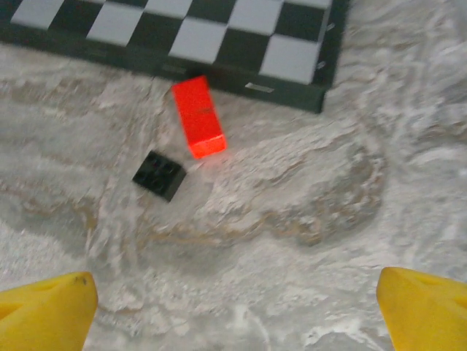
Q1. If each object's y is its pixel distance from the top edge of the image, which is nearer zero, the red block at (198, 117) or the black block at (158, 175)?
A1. The red block

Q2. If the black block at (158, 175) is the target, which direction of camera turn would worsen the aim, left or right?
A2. Right

